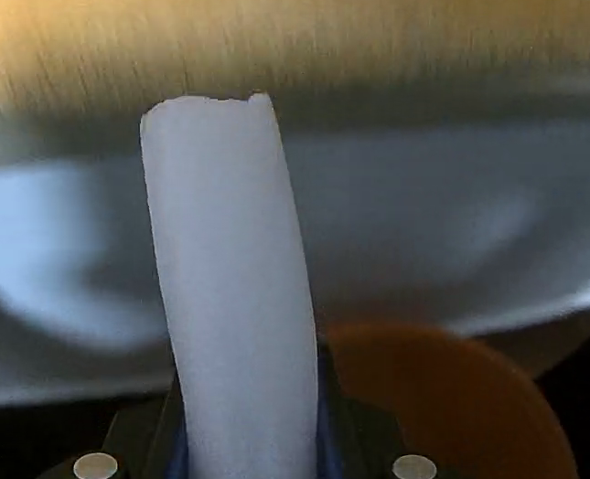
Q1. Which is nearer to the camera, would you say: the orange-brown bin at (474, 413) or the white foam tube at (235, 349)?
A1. white foam tube

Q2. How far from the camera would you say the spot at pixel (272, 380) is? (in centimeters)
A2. 9.1

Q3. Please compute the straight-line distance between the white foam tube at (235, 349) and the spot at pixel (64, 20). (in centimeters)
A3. 8.1

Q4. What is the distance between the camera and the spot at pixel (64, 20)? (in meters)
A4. 0.111

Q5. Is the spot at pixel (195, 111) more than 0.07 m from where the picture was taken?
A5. yes

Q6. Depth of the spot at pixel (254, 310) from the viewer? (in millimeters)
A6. 95

